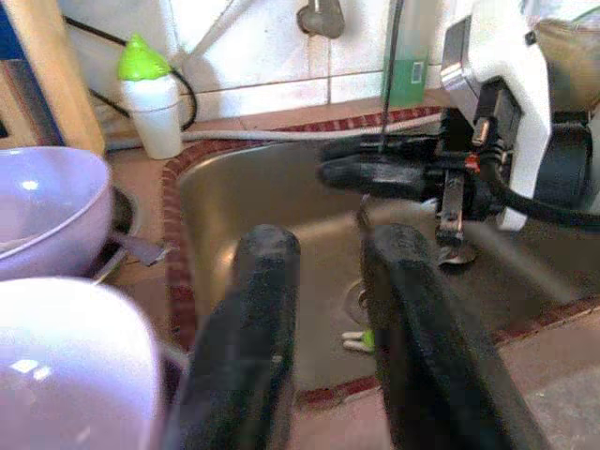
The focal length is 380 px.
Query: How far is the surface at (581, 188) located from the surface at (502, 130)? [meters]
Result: Around 0.059 meters, point to point.
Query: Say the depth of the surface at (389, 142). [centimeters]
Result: It's roughly 21.4 centimeters from the lens.
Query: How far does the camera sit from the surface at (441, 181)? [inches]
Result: The depth is 7.7 inches.
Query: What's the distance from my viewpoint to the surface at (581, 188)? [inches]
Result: It's roughly 6.6 inches from the lens.
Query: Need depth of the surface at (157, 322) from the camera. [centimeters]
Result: 21.9 centimeters from the camera.
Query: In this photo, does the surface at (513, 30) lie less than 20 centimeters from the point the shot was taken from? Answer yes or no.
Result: Yes.
